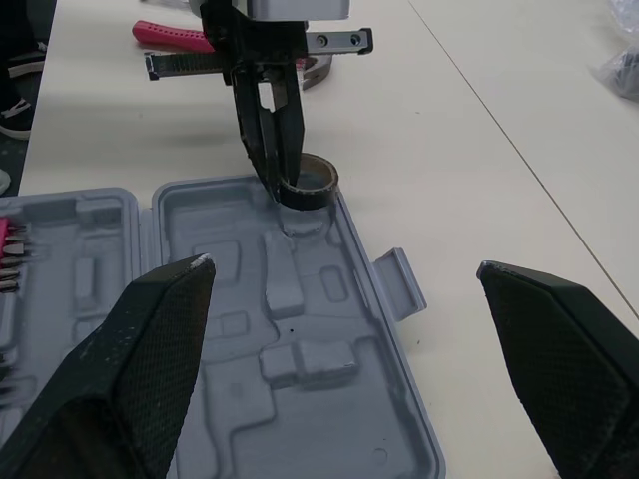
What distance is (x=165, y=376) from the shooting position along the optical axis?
0.069 meters

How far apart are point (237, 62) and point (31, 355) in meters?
0.181

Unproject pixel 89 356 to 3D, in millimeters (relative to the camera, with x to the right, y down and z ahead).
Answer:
(-35, 17, 59)

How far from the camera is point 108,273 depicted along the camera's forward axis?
0.714 ft

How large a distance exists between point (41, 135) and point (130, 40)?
13.4 centimetres

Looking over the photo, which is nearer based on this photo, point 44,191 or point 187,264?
point 187,264

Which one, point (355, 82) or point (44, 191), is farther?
point (355, 82)

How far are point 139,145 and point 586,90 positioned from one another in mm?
465

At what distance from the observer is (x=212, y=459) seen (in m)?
0.172

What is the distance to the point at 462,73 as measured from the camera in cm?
41.3

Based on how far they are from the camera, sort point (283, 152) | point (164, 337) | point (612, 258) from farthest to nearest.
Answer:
point (612, 258) > point (283, 152) > point (164, 337)

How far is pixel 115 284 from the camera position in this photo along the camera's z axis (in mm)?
215

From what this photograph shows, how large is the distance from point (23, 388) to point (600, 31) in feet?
2.308

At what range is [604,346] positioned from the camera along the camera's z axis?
0.201 feet

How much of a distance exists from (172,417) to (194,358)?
1.4 centimetres

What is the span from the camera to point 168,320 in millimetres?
71

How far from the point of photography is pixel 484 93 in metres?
0.397

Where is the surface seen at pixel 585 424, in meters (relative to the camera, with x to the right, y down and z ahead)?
(0.044, 0.030, 0.064)

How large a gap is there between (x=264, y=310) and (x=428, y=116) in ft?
0.815

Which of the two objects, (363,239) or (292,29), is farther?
(363,239)

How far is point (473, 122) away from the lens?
1.206 feet

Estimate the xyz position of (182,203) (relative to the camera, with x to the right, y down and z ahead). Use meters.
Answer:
(-0.088, -0.025, 0.249)

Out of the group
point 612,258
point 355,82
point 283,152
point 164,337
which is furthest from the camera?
point 355,82
